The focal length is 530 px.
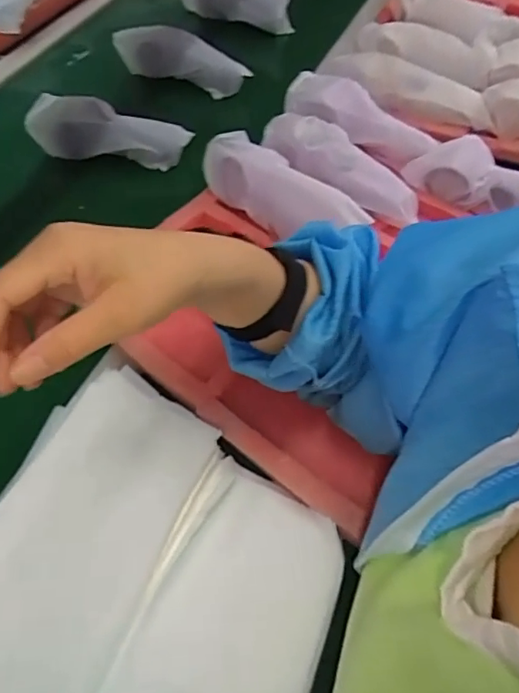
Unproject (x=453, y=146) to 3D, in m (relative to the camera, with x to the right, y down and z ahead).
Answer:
(0.199, -0.210, 0.565)

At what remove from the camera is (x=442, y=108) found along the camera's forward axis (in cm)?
66.3

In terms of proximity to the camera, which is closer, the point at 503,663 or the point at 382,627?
the point at 503,663

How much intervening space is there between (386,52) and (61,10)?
54.6cm

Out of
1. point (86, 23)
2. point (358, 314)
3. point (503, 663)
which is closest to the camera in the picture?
point (503, 663)

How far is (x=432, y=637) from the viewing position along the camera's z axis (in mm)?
254

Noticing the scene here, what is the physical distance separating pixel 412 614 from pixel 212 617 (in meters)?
0.16

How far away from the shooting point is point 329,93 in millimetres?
599

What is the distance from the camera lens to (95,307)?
0.817ft

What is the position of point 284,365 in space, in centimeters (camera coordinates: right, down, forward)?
(1.5, 1.2, 36.3)

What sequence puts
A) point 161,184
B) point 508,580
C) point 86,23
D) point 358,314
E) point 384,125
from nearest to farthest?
point 508,580
point 358,314
point 384,125
point 161,184
point 86,23

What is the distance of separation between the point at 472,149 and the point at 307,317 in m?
0.33

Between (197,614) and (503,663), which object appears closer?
(503,663)

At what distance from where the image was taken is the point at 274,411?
1.482 ft

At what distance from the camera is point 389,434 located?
0.39 meters

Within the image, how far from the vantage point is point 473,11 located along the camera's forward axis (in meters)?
0.75

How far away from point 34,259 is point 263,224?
1.100 feet

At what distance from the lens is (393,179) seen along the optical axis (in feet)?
1.79

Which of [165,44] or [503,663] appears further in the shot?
[165,44]

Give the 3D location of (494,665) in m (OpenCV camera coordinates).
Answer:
(0.084, 0.115, 0.220)

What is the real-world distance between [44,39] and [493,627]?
35.83 inches

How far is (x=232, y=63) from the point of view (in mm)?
690

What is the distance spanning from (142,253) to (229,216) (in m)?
0.31
